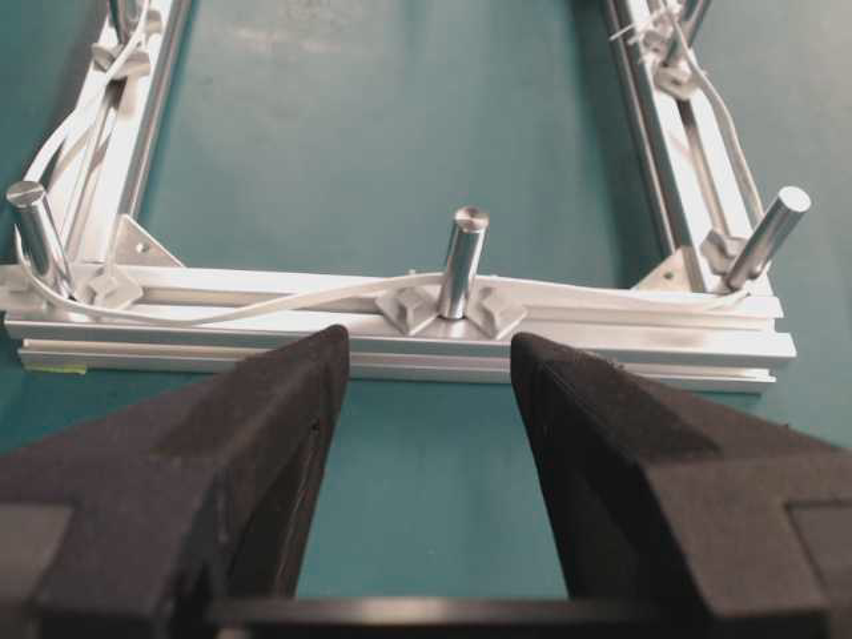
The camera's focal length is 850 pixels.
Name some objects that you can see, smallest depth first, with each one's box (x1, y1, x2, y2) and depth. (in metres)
1. silver metal peg: [7, 181, 73, 297]; 0.278 m
2. silver metal peg: [438, 206, 489, 320]; 0.294 m
3. silver metal peg: [726, 186, 811, 290]; 0.318 m
4. white cable: [477, 276, 751, 313]; 0.347 m
5. aluminum profile frame: [5, 0, 796, 393]; 0.398 m
6. white cable: [670, 13, 764, 224]; 0.427 m

